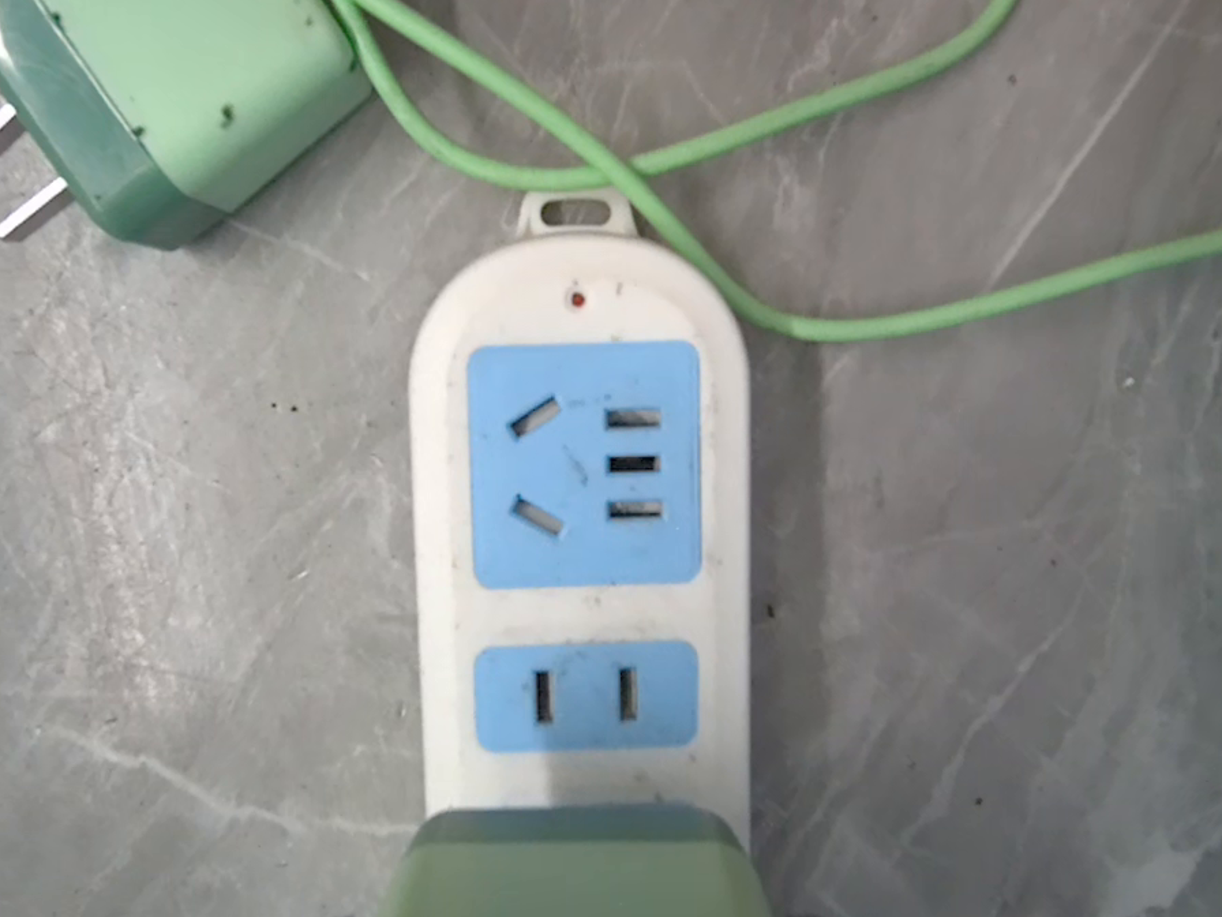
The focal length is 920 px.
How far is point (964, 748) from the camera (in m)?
0.173
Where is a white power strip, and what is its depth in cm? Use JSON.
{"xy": [577, 363], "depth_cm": 13.4}
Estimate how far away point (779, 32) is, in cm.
15.7
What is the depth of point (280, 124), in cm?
13.8
